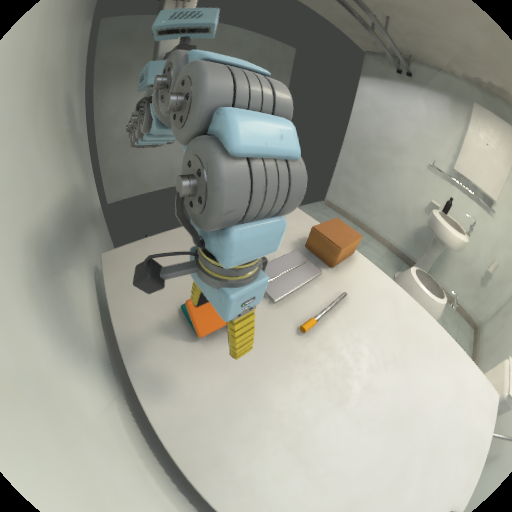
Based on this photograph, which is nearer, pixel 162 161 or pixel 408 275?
pixel 408 275

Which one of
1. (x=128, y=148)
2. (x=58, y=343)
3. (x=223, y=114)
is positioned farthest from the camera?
(x=128, y=148)

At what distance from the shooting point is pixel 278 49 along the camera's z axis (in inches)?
83.65

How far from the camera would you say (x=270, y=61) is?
2.25 m

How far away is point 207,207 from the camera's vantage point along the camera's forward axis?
11.9 cm

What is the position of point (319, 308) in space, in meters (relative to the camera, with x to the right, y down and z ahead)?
(0.181, 0.150, 0.543)

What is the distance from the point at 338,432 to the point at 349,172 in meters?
3.11

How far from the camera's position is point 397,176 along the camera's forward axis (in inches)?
81.34

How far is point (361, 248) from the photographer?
2368 millimetres

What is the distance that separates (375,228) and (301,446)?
298.7cm

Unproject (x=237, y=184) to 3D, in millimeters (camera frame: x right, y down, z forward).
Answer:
(-11, -41, 111)

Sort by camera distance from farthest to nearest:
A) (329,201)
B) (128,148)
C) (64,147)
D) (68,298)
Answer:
(329,201), (128,148), (64,147), (68,298)

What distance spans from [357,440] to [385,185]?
113.07 inches

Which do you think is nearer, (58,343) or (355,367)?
(58,343)

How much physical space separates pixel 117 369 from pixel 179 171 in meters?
3.03

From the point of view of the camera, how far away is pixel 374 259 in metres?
2.24

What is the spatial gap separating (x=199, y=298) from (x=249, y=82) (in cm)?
26.5

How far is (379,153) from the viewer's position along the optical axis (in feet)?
7.02

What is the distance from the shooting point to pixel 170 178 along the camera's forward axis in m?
2.79

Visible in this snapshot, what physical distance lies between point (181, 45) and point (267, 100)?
586 millimetres

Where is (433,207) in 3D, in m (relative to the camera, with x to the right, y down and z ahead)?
(2.232, -0.610, 1.792)

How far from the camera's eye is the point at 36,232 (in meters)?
0.20

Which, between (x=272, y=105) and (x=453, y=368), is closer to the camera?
(x=272, y=105)
